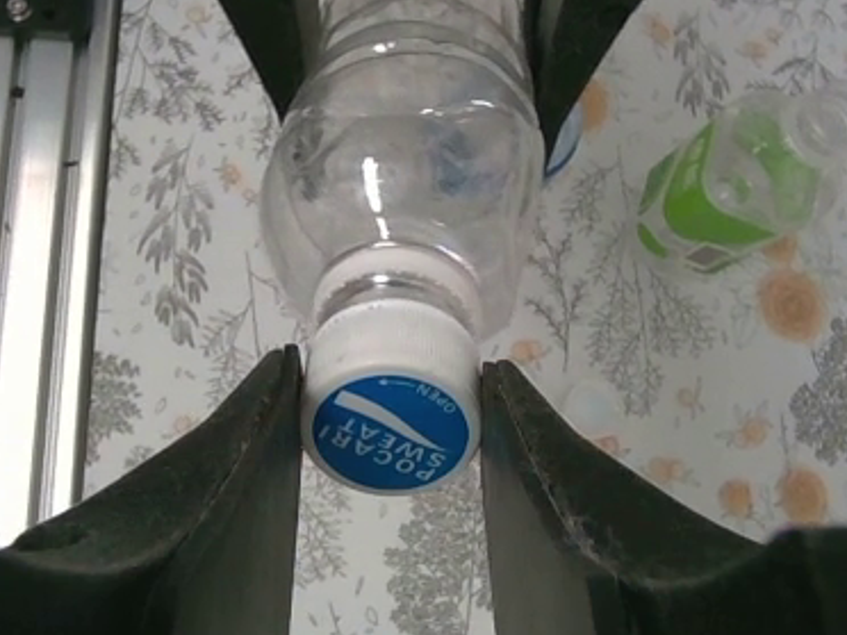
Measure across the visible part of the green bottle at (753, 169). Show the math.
Physical size ≈ 6.4 cm
Edges: (712, 118), (800, 228)
Apparent size = √((800 - 712)² + (228 - 118)²) = 141 px
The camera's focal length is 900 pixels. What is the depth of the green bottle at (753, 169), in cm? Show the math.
Distance = focal length × physical size / apparent size = 900 × 6.4 / 141 = 40.9 cm
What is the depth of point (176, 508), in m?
0.083
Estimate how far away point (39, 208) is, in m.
0.452
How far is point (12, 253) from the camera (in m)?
0.444
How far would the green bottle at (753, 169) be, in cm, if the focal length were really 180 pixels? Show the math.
Distance = focal length × physical size / apparent size = 180 × 6.4 / 141 = 8.2 cm
